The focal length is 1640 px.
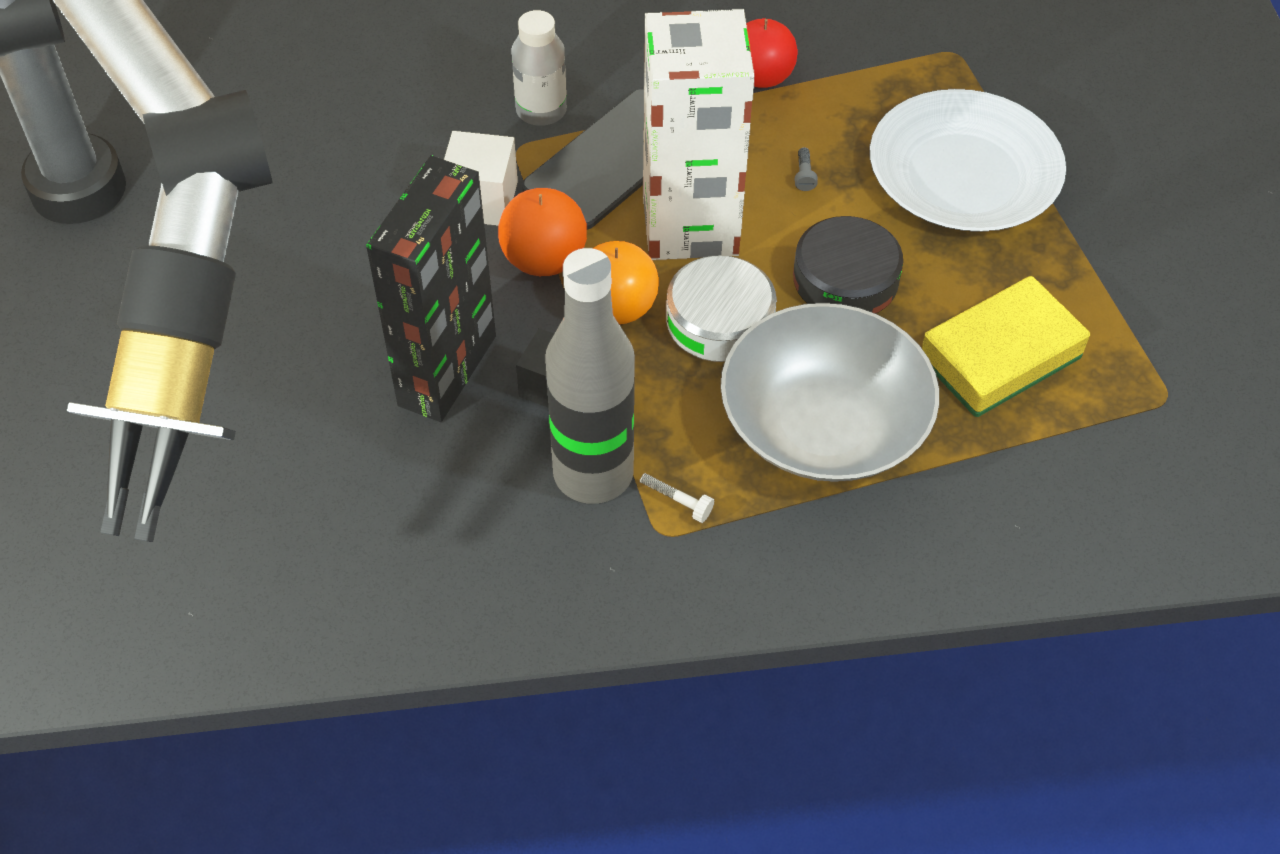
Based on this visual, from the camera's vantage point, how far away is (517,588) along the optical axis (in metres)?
1.16

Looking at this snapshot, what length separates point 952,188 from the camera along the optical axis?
1.38 m

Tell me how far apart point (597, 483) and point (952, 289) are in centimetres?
35.0

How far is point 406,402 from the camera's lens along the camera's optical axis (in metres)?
1.24

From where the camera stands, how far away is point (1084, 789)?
1782mm

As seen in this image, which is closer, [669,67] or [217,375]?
[669,67]

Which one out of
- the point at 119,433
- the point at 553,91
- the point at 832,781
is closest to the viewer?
the point at 119,433

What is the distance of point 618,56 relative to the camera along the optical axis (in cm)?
147.5

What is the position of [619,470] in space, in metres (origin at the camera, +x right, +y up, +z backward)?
(-0.015, -0.031, -1.178)

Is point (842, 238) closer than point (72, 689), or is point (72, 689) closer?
point (72, 689)

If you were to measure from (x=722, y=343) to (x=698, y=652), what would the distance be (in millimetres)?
251

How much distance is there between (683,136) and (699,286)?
12.0 cm

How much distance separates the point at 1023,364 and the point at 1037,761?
28.11 inches

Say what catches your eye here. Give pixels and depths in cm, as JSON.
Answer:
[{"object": "bottle", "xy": [539, 70], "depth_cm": 137.3}]

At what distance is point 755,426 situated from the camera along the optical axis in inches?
48.24

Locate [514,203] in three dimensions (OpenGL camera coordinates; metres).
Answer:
(-0.099, 0.176, -1.290)

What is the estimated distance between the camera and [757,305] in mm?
1264

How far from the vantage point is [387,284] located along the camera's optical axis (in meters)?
1.13
